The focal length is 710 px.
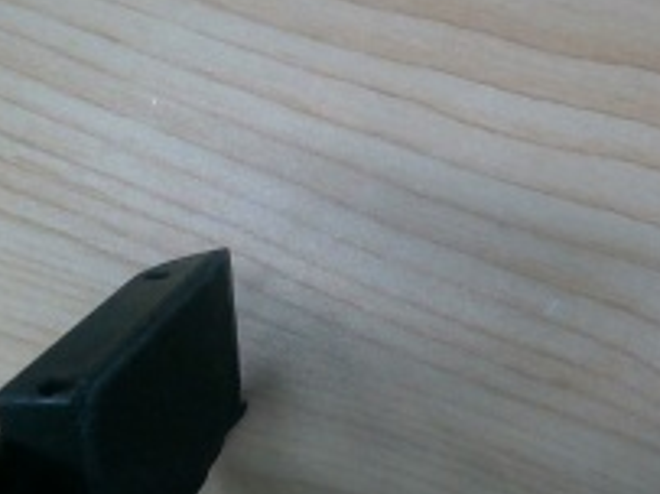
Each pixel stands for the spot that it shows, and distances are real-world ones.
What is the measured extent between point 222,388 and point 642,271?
0.07m

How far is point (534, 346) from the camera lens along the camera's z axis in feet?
0.34

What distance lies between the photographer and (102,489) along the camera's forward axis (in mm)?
65

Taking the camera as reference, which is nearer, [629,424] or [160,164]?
[629,424]

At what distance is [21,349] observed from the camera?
0.380 feet

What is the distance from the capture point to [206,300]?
0.09 meters

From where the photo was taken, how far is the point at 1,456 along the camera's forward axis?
0.07 meters

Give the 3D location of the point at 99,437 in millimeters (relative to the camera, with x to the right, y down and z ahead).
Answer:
(-19, 16, 64)

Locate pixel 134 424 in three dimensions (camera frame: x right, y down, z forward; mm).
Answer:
(-18, 17, 70)

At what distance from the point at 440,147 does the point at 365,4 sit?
1.49 inches

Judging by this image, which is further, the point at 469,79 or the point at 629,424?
the point at 469,79

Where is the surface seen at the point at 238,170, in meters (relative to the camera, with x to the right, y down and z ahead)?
(-0.015, -0.013, 0.125)

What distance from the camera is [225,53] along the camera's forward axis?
13.9 cm

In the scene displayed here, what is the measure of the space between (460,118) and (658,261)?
0.139 feet

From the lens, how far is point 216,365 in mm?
86

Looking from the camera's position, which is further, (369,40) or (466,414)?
(369,40)

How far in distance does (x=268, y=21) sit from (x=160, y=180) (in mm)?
40

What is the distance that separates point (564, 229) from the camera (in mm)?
111

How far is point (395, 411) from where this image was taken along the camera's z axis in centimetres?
10.2

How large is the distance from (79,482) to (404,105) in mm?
85
